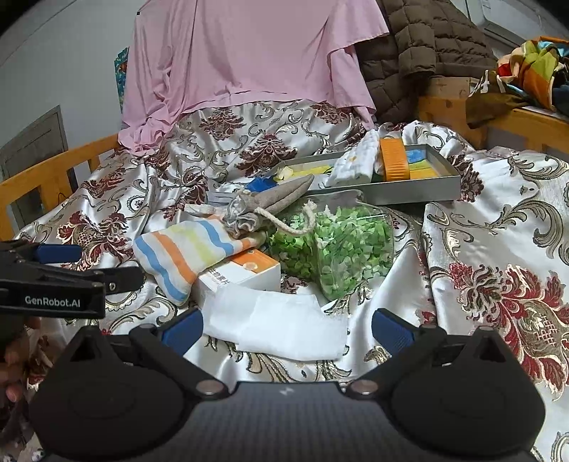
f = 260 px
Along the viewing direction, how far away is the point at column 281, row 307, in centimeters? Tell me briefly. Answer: Roughly 23.3cm from the viewpoint.
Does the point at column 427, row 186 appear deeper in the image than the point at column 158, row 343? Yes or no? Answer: yes
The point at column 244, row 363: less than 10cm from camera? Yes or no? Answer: no
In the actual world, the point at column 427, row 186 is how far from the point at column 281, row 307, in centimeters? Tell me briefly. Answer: About 26.9cm.
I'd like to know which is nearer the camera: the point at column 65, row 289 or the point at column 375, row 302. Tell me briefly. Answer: Going with the point at column 65, row 289.
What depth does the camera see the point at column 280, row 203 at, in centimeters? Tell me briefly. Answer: I'd say 30.2cm.
